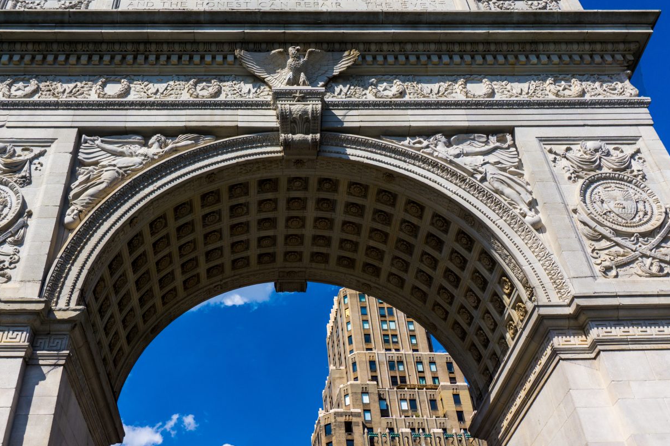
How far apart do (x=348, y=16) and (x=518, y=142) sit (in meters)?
5.95

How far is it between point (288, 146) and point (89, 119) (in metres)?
5.16

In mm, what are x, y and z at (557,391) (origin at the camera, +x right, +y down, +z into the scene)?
(4492, 3437, 13712)

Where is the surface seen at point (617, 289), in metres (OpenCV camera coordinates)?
(5.93, 1.42, 14.48)

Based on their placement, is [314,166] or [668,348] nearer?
[668,348]

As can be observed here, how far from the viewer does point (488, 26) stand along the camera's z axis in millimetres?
19279

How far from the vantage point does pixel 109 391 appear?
15.6m

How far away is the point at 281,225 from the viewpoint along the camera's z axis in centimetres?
1913

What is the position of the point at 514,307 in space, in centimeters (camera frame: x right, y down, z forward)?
(415, 199, 1573)

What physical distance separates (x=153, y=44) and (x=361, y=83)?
19.3 feet

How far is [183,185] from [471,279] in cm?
774

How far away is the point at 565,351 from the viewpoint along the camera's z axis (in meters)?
13.6

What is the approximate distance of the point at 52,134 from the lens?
1595cm

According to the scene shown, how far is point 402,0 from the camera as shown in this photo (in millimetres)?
21513

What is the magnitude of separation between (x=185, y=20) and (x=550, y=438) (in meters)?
14.0

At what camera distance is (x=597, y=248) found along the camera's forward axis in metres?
15.3

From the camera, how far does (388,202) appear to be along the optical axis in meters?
17.7

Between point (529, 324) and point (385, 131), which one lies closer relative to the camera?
point (529, 324)

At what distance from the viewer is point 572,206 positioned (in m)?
16.0

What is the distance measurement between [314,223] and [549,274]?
271 inches

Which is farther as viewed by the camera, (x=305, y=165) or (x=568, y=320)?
(x=305, y=165)
